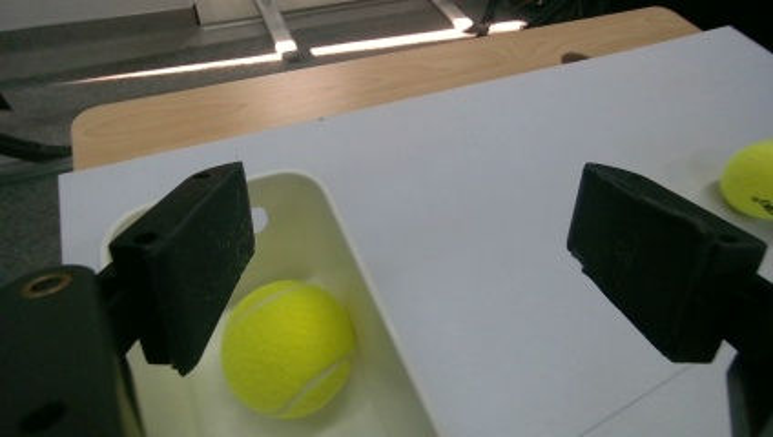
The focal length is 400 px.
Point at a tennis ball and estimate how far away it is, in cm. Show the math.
Pixel: (288, 337)
Endpoints: (221, 349), (352, 349)
Size in pixels = 352 − 221 = 131 px
Physical size ≈ 6.2 cm
Distance = focal length × physical size / size in pixels = 400 × 6.2 / 131 = 18.9 cm
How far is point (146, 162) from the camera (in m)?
0.309
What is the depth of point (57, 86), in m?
1.278
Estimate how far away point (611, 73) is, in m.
0.449
